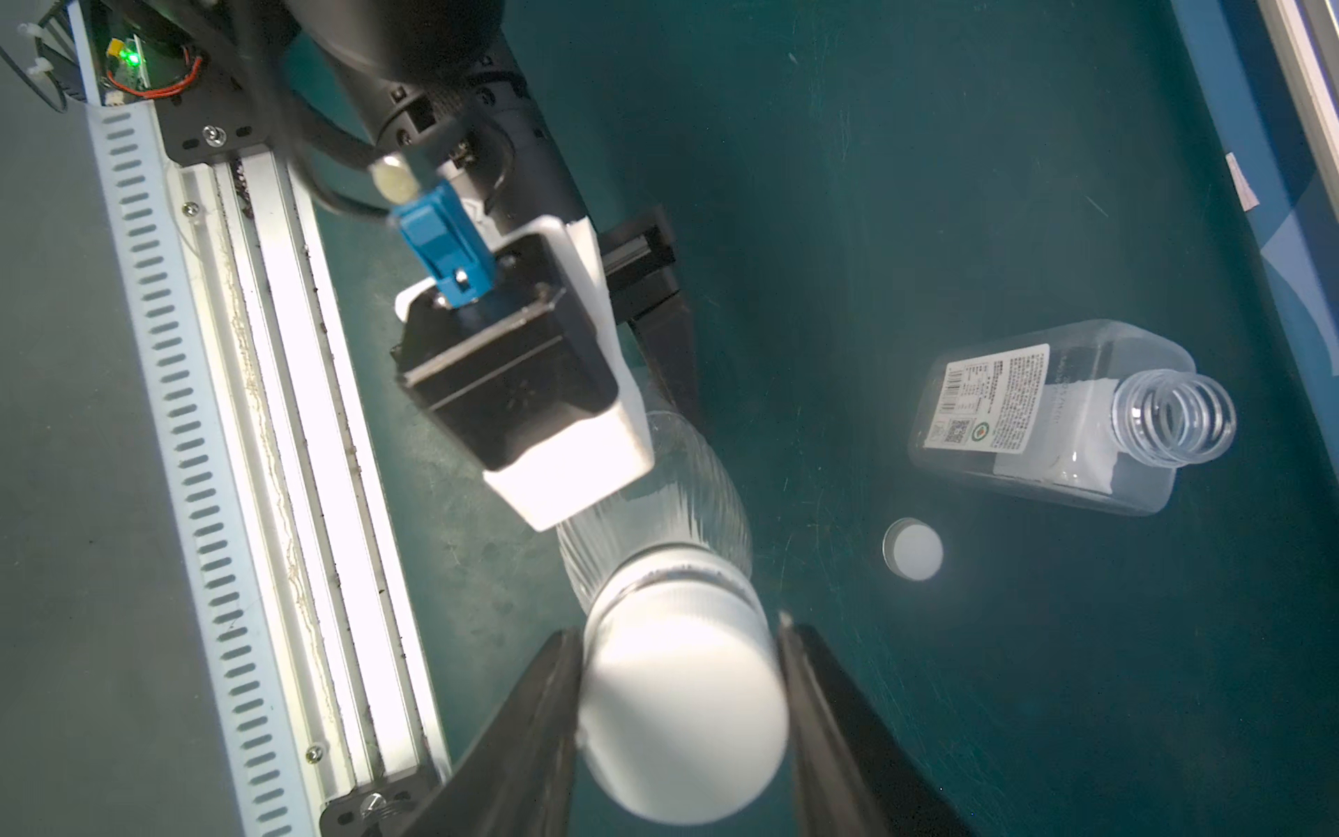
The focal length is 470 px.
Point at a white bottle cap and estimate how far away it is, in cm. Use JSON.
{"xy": [680, 696], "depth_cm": 8.5}
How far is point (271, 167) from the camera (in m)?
0.34
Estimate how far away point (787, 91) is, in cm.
37.6
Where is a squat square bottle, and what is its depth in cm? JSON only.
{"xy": [1050, 421], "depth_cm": 23.8}
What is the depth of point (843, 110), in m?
0.38
